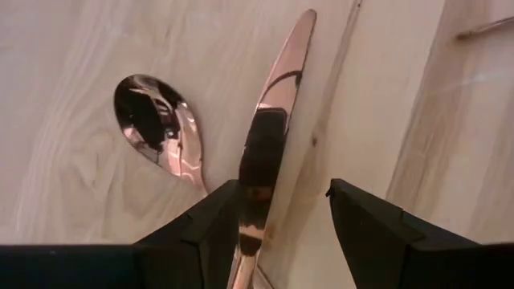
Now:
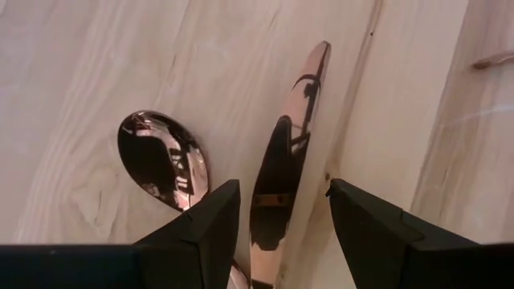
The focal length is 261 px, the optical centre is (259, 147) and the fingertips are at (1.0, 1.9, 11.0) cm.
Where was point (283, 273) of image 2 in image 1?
[270, 233]
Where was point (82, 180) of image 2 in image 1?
[81, 143]
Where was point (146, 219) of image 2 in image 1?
[141, 181]
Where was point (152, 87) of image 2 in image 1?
[147, 56]
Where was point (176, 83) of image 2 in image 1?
[170, 52]
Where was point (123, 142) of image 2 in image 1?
[119, 104]
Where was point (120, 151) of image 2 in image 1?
[116, 113]
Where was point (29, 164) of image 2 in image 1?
[30, 130]
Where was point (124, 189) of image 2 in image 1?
[121, 150]
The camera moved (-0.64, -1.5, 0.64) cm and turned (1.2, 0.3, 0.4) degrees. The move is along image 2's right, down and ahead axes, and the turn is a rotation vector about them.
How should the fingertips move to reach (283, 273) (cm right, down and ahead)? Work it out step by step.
Match in image 1: (270, 233)
Lens distortion: small
With the camera's turn undone = (270, 233) rotated by (-1.2, -0.3, -0.4) degrees = (269, 239)
Shift in y = 239 - 273 = -34 px
Pixels from centre = 239 - 147 = 92 px
Depth = (focal length · move down - pixels from centre · move ahead) / shift = (261 · (-1.5) - 92 · 0.64) / (-34) = (-391.5 - 58.88) / (-34) = -450.38 / (-34) = 13.2 cm
Right of the camera = (x - centre x) · depth / focal length = (283 - 259) · 13.2 / 261 = 1.2 cm
Down from the camera = (y - centre y) · depth / focal length = (273 - 147) · 13.2 / 261 = 6.4 cm
From the fingertips = (right, down, depth) - fingertips = (1.2, 6.4, 13.2) - (1.0, 1.9, 11.0) = (0.2, 4.5, 2.2) cm
Would the fingertips close on that exact spot? no
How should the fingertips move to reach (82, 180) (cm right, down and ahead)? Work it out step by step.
Match in image 1: (81, 143)
Lens distortion: small
With the camera's turn undone = (81, 143) rotated by (-1.2, -0.3, -0.4) degrees = (79, 150)
Shift in y = 150 - 180 = -30 px
Pixels from centre = 150 - 147 = 3 px
Depth = (focal length · move down - pixels from centre · move ahead) / shift = (261 · (-1.5) - 3 · 0.64) / (-30) = (-391.5 - 1.92) / (-30) = -393.42 / (-30) = 13.1 cm
Right of the camera = (x - centre x) · depth / focal length = (82 - 259) · 13.1 / 261 = -8.9 cm
Down from the camera = (y - centre y) · depth / focal length = (180 - 147) · 13.1 / 261 = 1.7 cm
From the fingertips = (right, down, depth) - fingertips = (-8.9, 1.7, 13.1) - (1.0, 1.9, 11.0) = (-9.9, -0.2, 2.1) cm
Would the fingertips close on that exact spot? no
